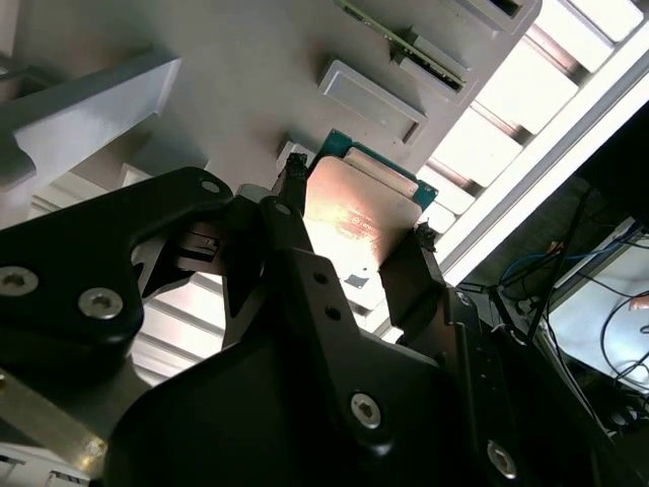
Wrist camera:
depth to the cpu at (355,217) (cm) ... 14.4
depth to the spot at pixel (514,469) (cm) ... 6.5
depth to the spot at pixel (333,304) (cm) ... 8.1
